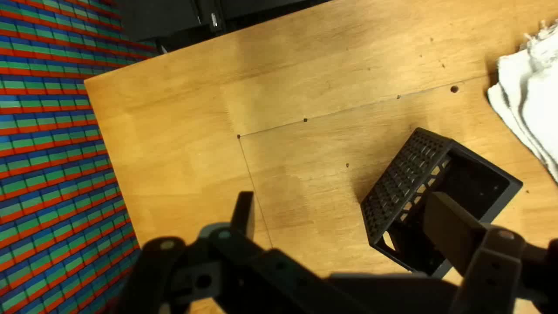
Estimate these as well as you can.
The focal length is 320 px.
Which has the lower depth value, the spot at (379, 220) or the spot at (491, 237)?
The spot at (491, 237)

How far does the camera sit from the box near (401, 183)?
35.8 centimeters

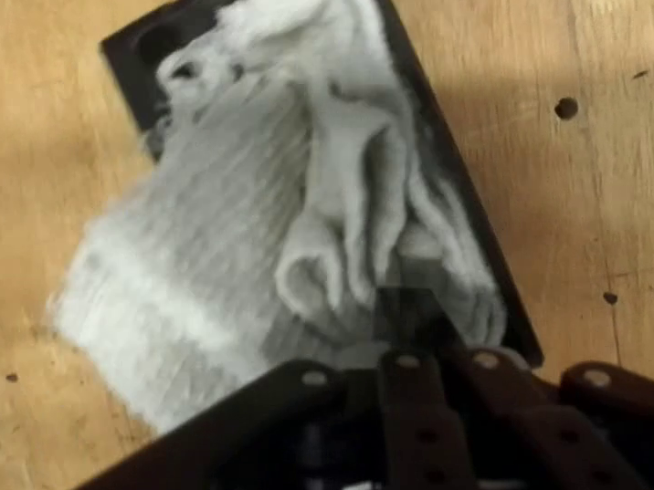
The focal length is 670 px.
How far does the camera sit from the spot at (17, 215)?
33.8 centimeters

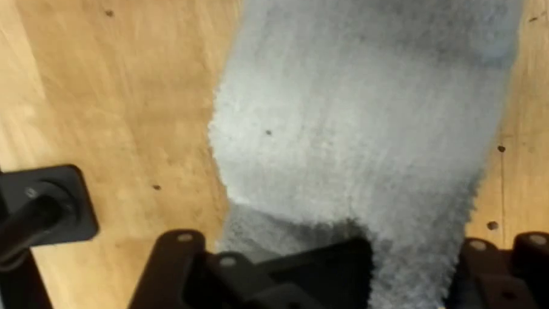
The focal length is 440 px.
How far does the camera sit from the spot at (365, 188)?
12.3 centimeters

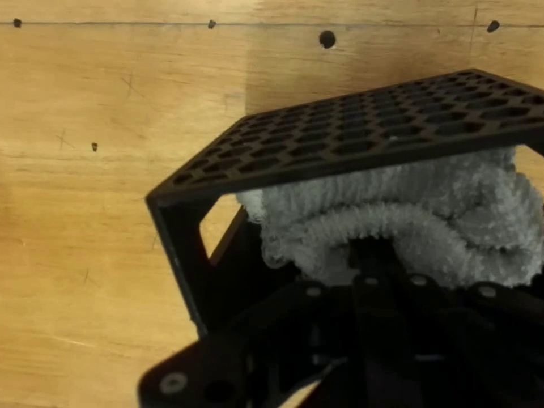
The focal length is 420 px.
How far does the camera sit from the spot at (241, 383)?
8.7 centimeters

